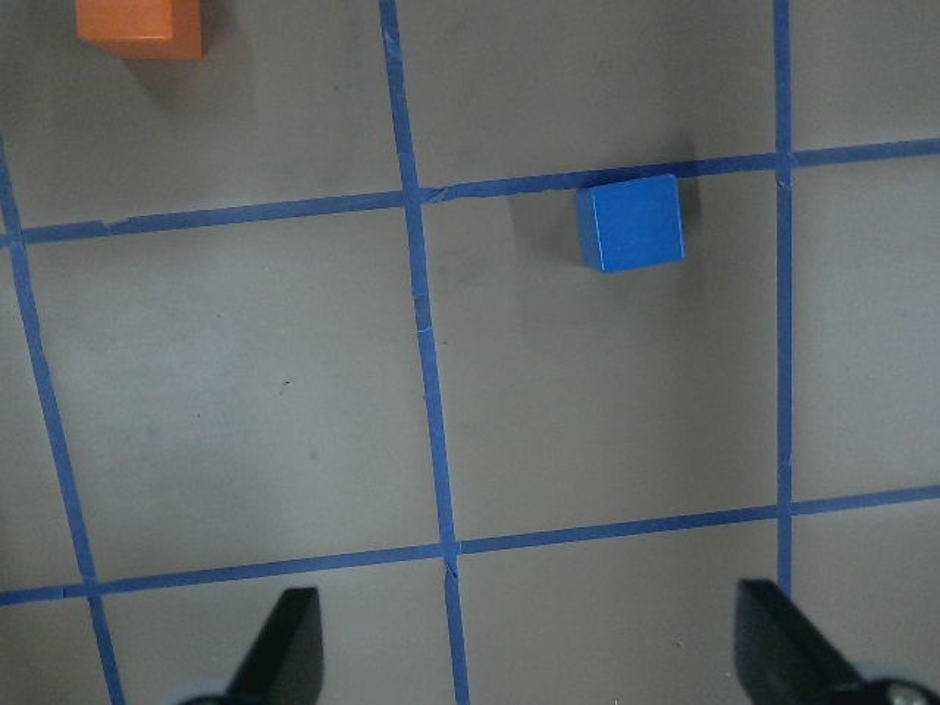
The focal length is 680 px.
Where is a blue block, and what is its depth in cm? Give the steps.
Position in the image: (627, 221)
Edge pixels: (624, 183), (637, 267)
Size in the image = √((637 - 624)² + (267 - 183)²) = 85 px
True size ≈ 4.8 cm
Distance from the camera = focal length · true size / size in the image = 680 · 4.8 / 85 = 38.4 cm
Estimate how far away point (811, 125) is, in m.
0.43
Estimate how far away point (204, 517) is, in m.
0.46
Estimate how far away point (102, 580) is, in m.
0.47
